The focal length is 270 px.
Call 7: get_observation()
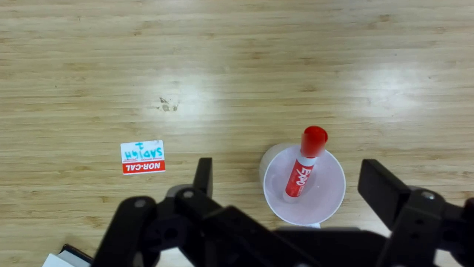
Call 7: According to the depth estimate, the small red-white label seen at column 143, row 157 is 0.33m from the camera.
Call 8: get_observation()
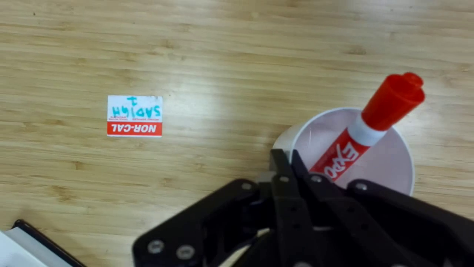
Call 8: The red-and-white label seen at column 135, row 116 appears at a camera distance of 0.25m.
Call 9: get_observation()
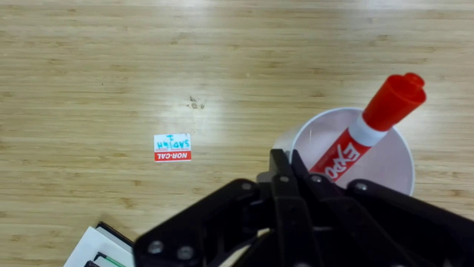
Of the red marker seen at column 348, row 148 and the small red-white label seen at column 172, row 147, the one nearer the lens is the red marker.
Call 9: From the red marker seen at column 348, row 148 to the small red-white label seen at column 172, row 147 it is 0.27m.
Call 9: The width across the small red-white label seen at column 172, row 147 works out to 0.05m.
